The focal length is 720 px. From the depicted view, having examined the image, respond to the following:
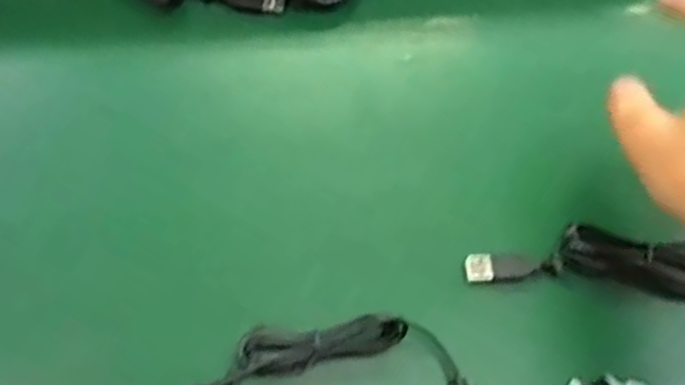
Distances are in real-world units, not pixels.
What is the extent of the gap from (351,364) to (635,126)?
1.054ft

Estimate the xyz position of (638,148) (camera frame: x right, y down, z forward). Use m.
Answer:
(0.132, -0.018, 0.366)

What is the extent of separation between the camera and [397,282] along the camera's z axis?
62.2cm

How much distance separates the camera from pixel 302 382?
24.04 inches

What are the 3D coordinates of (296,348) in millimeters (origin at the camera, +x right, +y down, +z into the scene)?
(-23, 78, 357)

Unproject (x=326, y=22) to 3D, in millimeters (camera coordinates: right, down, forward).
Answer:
(-13, -106, 476)

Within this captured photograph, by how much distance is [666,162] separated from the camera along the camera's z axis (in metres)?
0.35

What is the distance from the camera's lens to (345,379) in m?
0.61

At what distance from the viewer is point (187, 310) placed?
0.60 m

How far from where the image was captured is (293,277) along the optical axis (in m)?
0.61

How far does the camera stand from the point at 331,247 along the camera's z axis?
2.032 ft

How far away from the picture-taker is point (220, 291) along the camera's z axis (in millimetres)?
605

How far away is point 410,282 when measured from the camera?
62.1cm
